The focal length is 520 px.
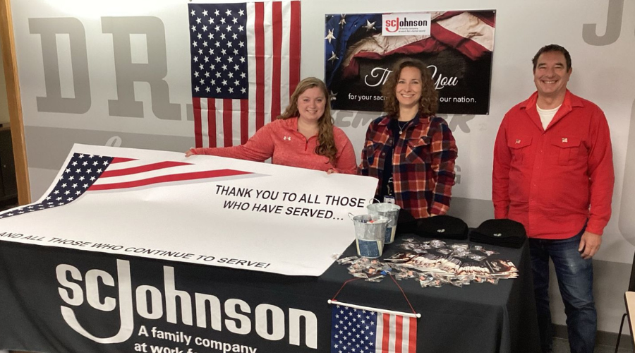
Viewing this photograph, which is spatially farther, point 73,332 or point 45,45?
point 45,45

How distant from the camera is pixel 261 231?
223cm

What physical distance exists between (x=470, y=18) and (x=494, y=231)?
54.2 inches

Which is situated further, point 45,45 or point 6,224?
point 45,45

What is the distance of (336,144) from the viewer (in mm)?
2635

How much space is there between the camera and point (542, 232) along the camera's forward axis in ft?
7.82

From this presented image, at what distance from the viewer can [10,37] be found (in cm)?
396

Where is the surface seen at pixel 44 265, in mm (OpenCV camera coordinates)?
(-1140, 370, 2180)

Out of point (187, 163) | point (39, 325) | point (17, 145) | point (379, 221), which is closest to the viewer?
point (379, 221)

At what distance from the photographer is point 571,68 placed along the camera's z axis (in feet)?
7.52

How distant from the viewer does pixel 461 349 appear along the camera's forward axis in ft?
5.35

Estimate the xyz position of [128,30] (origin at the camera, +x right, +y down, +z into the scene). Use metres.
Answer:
(-1.31, -1.01, 3.61)

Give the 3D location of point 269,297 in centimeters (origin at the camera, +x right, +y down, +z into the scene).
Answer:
(-17, 43, 185)

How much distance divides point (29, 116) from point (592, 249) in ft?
12.9

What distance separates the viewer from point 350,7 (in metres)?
3.11

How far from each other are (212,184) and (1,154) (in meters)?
4.02

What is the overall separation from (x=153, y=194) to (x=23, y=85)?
85.8 inches

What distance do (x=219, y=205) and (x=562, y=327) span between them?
83.8 inches

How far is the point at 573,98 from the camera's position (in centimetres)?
231

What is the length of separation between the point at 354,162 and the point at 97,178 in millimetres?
1347

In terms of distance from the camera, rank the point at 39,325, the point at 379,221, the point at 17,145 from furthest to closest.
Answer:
the point at 17,145
the point at 39,325
the point at 379,221

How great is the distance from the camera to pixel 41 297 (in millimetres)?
2215

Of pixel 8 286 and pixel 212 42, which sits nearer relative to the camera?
pixel 8 286
